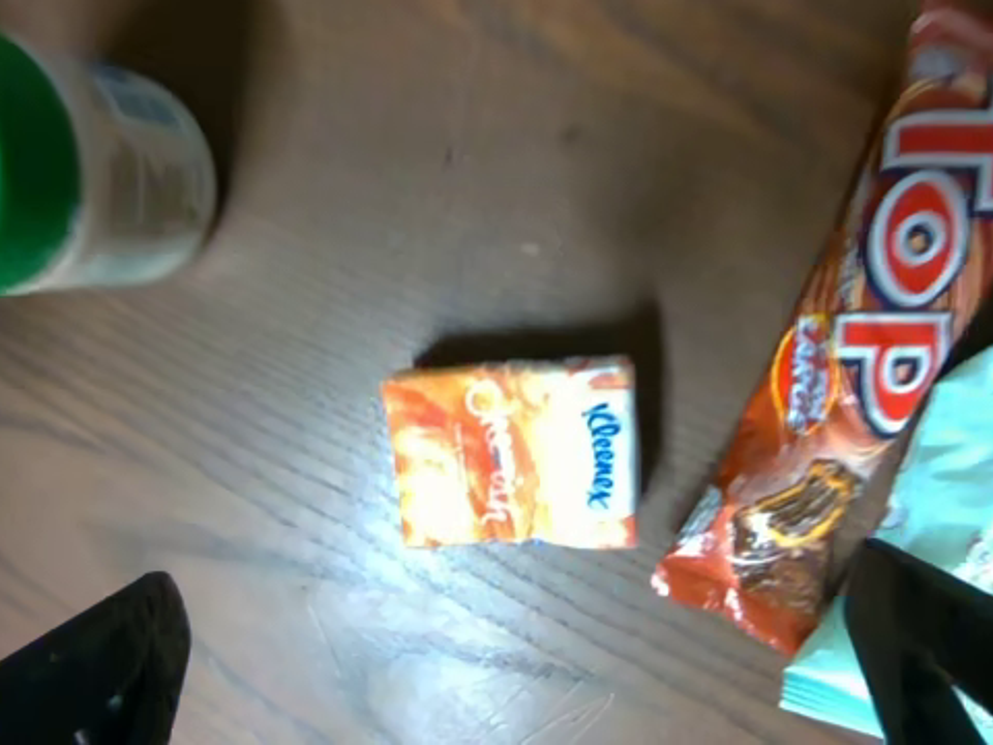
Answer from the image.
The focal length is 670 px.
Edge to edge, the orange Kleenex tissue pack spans 6.8 cm.
